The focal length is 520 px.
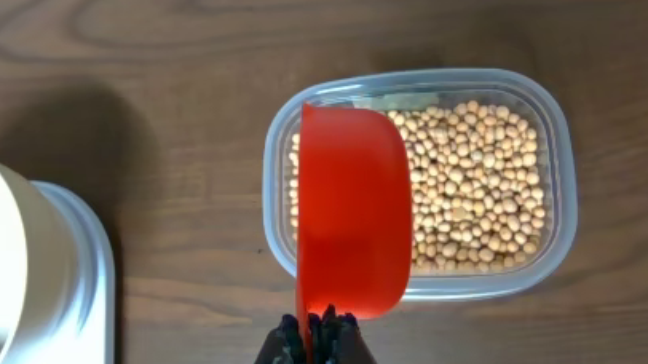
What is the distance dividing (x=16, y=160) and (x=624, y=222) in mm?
445

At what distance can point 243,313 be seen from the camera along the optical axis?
0.35 metres

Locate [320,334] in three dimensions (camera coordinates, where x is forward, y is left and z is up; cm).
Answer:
(8.6, 0.1, -2.5)

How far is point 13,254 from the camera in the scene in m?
0.35

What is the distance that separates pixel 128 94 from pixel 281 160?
0.570 ft

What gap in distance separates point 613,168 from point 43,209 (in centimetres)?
35.5

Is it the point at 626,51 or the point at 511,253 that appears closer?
the point at 511,253

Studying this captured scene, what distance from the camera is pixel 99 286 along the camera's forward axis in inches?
13.96

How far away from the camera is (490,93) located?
0.28 meters

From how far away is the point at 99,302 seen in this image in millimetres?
353

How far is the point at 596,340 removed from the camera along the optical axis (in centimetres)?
31.1

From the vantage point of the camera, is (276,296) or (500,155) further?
(276,296)

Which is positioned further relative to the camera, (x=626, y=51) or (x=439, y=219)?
(x=626, y=51)

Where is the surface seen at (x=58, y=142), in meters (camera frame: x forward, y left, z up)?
(0.406, 0.214, 0.032)

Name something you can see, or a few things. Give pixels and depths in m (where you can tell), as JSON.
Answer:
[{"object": "red scoop", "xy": [351, 221]}, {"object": "beans", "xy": [479, 197], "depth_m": 0.288}]

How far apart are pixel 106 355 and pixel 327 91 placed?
23.5 centimetres

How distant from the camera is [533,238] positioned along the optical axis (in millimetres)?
272

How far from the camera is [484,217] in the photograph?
0.28m
